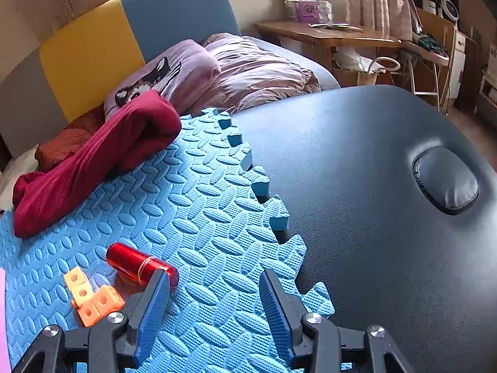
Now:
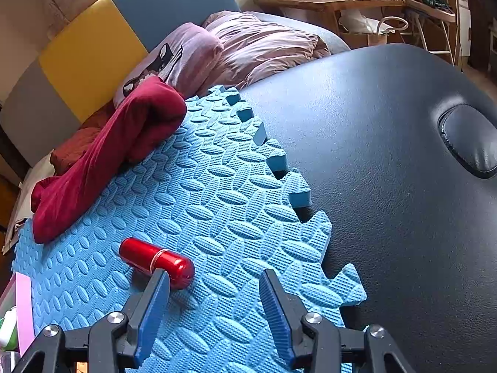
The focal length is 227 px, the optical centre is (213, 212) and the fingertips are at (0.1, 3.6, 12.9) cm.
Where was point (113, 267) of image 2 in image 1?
[96, 269]
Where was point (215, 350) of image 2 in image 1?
[195, 353]
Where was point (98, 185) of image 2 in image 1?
[86, 187]
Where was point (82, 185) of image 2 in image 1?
[70, 186]
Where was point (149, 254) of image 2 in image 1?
[138, 260]
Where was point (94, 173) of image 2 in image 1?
[84, 176]
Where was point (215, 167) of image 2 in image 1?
[203, 186]
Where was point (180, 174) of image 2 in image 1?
[169, 188]
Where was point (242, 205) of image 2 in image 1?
[226, 223]
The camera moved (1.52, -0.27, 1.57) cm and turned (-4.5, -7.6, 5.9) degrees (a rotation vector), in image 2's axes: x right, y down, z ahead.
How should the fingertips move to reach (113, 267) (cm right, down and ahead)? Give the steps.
Match in image 1: (96, 269)
Lens distortion: too large to triangulate
Estimated depth ~ 21.4 cm
Right of the camera ~ -10.4 cm
Down from the camera ~ 5.6 cm
From the fingertips = (right, down, depth) - fingertips = (-10.4, 5.6, 21.4) - (0.1, 3.6, 12.9) = (-10.5, 2.0, 8.5) cm
Would closing now pinch that exact spot? no
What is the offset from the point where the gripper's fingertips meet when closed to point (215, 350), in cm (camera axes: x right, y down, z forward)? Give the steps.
Match in image 1: (195, 353)
Lens distortion: noticeable, but triangulation still works here
Without the rotation = (195, 353) rotated by (4.5, 7.6, -5.9) degrees = (238, 329)
Shift in x = 238 - 215 = 23 px
Pixels from centre = 238 - 213 = 25 px
Depth = (focal length * move right - pixels from centre * move ahead) / shift = (227 * 1.52 - 25 * 1.57) / 23 = (345.04 - 39.25) / 23 = 305.79 / 23 = 13.3 cm
Right of the camera ~ 0.1 cm
Down from the camera ~ 9.3 cm
From the fingertips = (right, down, depth) - fingertips = (0.1, 9.3, 13.3) - (0.1, 3.6, 12.9) = (0.0, 5.7, 0.4) cm
Would closing now pinch that exact spot? no
